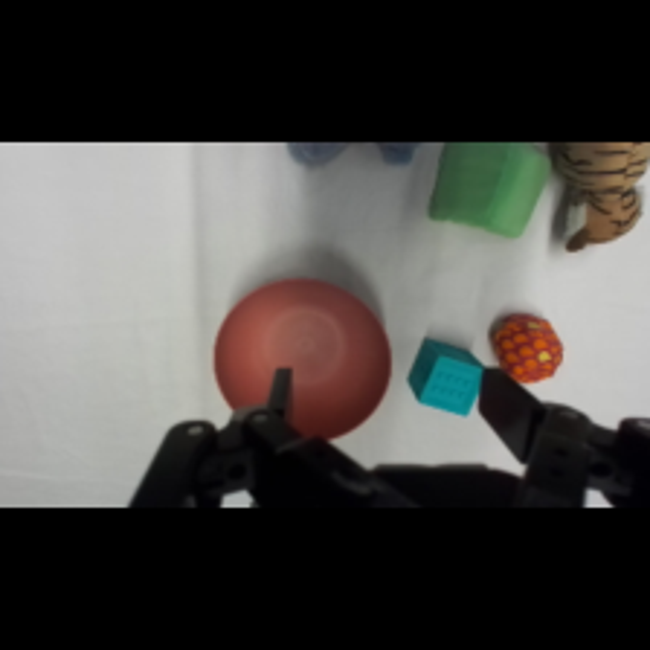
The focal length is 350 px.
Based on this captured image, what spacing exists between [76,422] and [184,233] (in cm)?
27.6

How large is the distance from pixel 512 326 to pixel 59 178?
483 millimetres

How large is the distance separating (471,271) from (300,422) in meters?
0.246

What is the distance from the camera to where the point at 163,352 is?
1.330 ft

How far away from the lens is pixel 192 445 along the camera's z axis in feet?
0.313

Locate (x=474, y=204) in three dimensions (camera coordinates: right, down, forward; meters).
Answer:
(0.134, -0.114, 0.318)

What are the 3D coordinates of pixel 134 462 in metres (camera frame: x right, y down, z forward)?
(-0.245, 0.171, 0.449)

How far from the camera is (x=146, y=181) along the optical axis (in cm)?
35.3

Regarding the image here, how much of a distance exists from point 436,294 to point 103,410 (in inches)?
16.46

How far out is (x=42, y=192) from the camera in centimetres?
35.8

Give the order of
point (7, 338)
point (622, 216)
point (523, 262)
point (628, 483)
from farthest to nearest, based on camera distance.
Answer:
point (7, 338)
point (523, 262)
point (622, 216)
point (628, 483)

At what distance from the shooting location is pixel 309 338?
0.395m

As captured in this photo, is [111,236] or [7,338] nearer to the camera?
[111,236]

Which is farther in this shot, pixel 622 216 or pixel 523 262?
pixel 523 262

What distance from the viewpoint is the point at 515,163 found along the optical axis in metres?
0.301

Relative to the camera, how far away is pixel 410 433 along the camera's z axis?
16.93 inches

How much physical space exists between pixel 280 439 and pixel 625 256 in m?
0.435

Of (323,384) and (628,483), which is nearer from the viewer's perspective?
(628,483)

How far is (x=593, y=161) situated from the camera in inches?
11.59

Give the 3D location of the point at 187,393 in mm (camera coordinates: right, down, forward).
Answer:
(-166, 76, 420)

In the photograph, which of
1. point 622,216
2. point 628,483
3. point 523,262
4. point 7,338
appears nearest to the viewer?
point 628,483

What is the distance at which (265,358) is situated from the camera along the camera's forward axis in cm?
39.8
